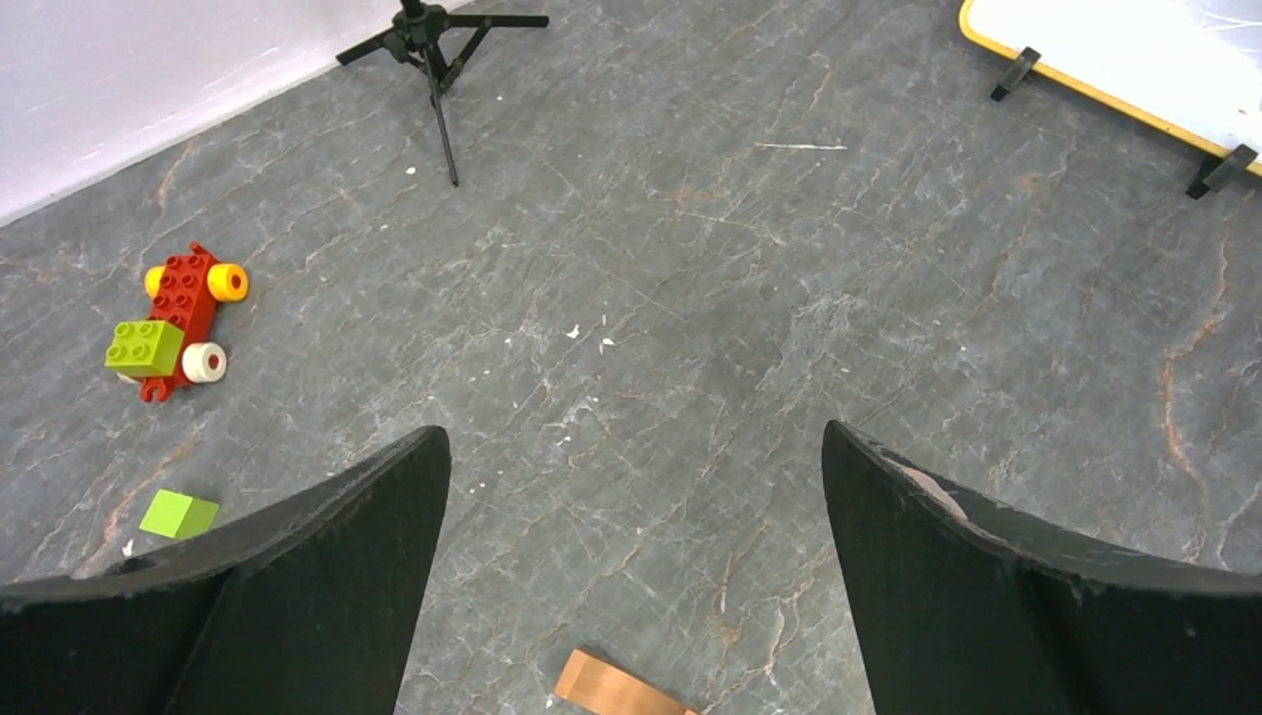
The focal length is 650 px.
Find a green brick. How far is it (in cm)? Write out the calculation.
Position in the image: (142, 353)
Opposite edges: (136, 377), (151, 321)
Size in the image = sqrt((151 - 136)**2 + (377 - 321)**2) = 58 px
Actual size ~ 3.7 cm
Distance from the camera = focal length * actual size / size in the image = 650 * 3.7 / 58 = 41.5 cm
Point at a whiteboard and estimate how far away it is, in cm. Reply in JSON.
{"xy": [1158, 55], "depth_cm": 44.9}
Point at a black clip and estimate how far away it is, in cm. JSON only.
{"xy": [1027, 58], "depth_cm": 47.6}
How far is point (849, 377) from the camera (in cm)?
42.0
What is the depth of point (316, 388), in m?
0.441
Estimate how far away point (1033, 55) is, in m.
0.475
